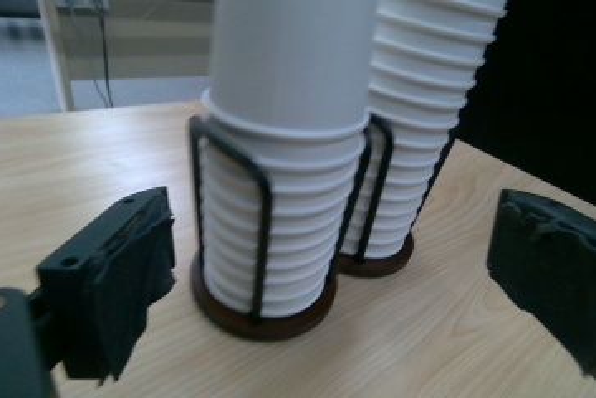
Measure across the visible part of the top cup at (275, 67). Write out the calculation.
Actual size ≈ 7.2 cm
Opposite edges: (211, 67), (368, 67)
Size in pixels = 368 − 211 = 157 px
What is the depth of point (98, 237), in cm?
7.0
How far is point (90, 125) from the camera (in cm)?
43.9
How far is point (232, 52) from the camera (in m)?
0.15
